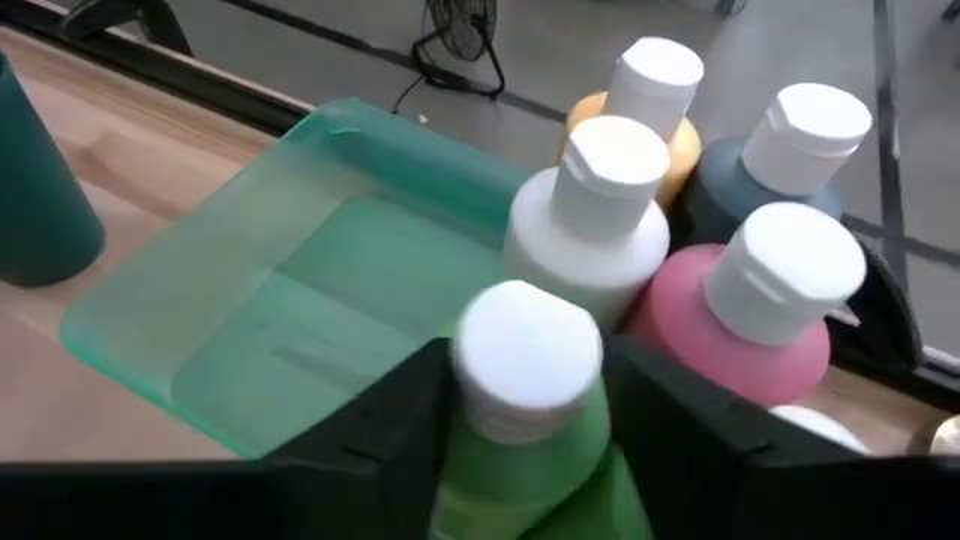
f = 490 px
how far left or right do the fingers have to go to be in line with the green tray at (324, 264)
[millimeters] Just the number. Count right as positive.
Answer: -111
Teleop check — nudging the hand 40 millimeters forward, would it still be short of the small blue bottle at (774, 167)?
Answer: Yes.
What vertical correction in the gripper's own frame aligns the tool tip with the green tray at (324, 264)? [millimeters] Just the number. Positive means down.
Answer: 44
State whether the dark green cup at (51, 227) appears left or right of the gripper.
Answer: left
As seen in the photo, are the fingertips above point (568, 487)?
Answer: Yes.
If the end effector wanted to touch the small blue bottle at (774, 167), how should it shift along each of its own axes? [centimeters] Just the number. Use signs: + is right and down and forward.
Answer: 7.8, -3.3, 5.7
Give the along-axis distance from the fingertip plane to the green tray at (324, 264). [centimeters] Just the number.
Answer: 18.0
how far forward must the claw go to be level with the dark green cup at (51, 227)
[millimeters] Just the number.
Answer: 142
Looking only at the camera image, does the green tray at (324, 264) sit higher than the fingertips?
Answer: Yes.
